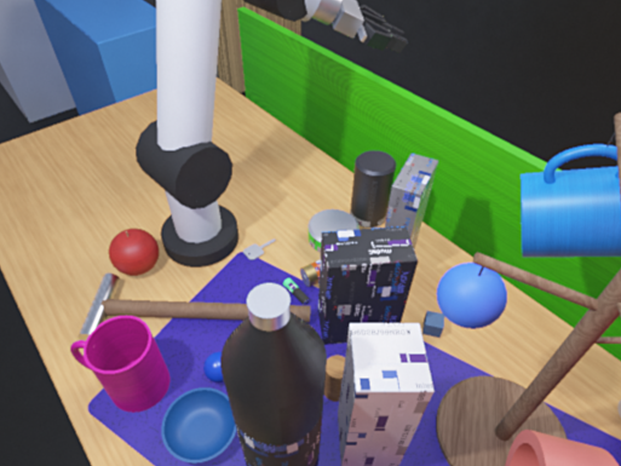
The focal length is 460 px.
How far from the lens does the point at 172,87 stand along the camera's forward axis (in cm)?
57.5

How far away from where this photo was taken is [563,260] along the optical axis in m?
0.781

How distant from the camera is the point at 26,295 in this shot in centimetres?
70.2

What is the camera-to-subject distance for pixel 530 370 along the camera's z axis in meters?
0.629

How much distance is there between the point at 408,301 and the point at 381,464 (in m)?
0.255

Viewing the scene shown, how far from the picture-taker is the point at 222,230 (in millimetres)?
760

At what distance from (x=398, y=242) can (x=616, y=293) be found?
0.795ft

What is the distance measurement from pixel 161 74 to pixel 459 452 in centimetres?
57.9

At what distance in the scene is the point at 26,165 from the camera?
936 mm

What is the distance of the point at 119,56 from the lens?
1.609 metres

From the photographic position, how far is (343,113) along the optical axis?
3.461 ft

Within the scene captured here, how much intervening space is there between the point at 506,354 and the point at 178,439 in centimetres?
45.2

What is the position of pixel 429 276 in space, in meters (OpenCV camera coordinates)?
(0.189, 0.070, 0.743)

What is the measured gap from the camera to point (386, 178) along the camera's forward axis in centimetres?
74.2

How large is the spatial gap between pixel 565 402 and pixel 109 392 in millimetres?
575

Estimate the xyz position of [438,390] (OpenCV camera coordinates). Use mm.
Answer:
(168, 206, 604)

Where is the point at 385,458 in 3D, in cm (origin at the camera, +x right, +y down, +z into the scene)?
(8.3, 24.8, 50.3)
